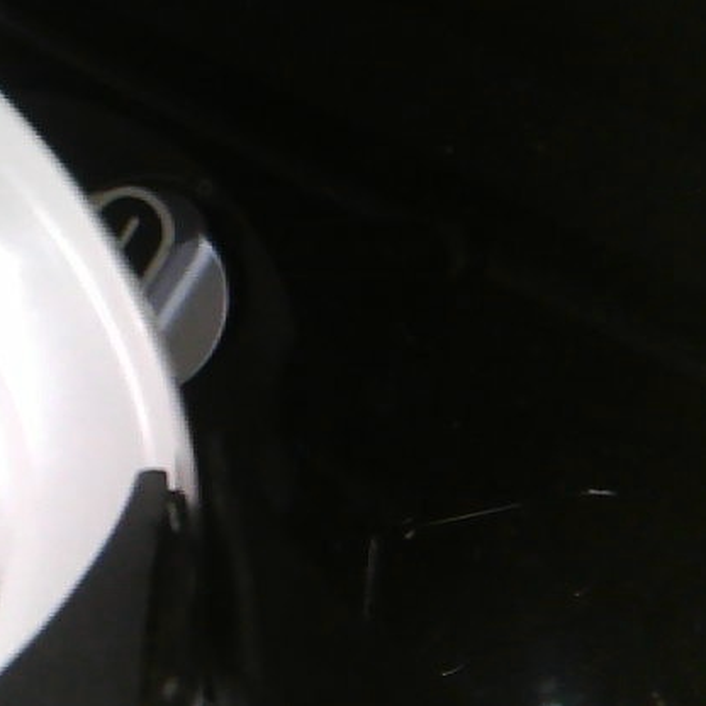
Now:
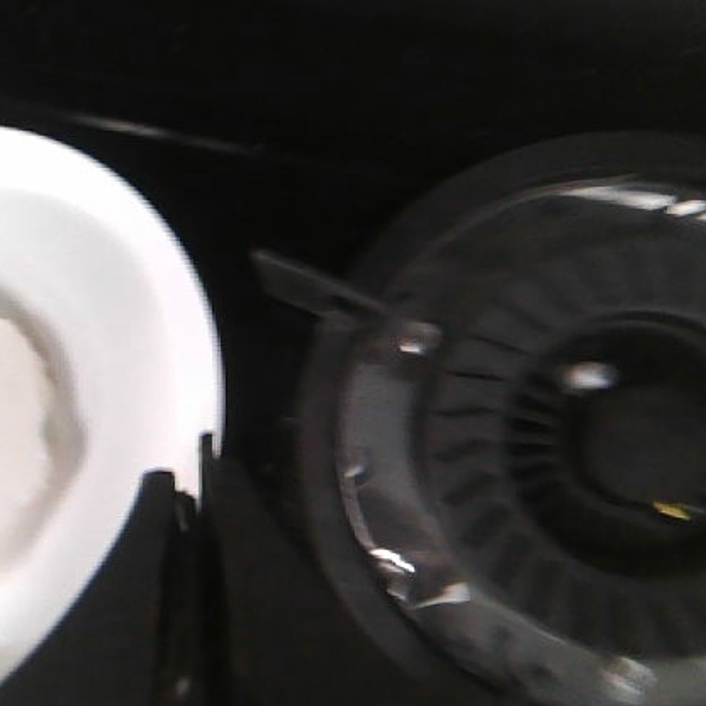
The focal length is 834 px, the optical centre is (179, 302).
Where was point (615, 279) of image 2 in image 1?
out of view
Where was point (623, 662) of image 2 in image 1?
out of view
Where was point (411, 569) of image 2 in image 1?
out of view
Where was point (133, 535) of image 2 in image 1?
on the gripper
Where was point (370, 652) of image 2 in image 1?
on the gripper
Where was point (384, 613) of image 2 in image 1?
out of view
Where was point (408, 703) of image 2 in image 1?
on the gripper
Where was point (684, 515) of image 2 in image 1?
out of view
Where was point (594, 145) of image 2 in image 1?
out of view
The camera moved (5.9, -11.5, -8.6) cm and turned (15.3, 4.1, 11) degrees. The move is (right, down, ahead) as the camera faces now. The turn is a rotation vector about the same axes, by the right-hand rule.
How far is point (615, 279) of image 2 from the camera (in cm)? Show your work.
In image 1: out of view, so can't triangulate
Depth ≈ 22.4 cm
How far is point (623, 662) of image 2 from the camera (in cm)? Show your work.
In image 1: out of view, so can't triangulate
Depth ≈ 22.8 cm
